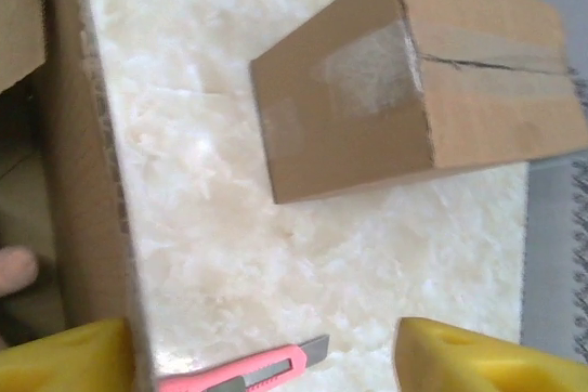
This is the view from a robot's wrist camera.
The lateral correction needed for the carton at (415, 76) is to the right.
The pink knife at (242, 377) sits 0.251 metres from the gripper's fingertips.
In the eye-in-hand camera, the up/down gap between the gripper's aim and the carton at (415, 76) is 0.018 metres up.
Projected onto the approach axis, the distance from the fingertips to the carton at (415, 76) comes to 0.181 metres.
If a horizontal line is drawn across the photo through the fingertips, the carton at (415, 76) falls above it.
